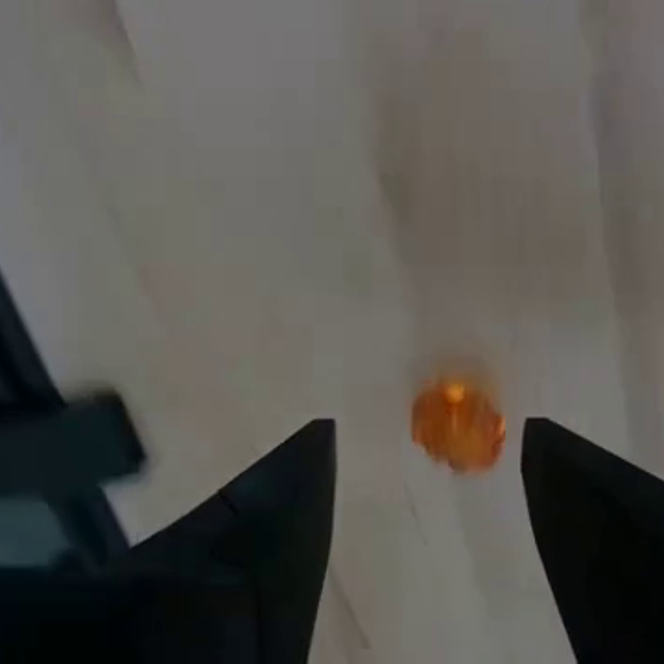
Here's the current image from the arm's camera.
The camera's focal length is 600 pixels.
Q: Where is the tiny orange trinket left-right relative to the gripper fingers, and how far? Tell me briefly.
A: About 8 mm to the right.
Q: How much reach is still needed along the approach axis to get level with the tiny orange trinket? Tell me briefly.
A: Still 34 mm.
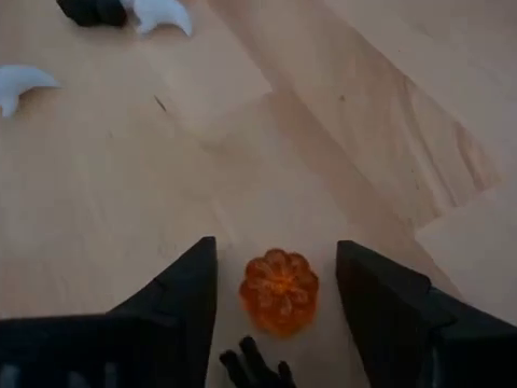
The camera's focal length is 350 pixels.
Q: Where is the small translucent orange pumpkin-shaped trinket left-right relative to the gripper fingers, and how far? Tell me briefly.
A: About 6 mm to the left.
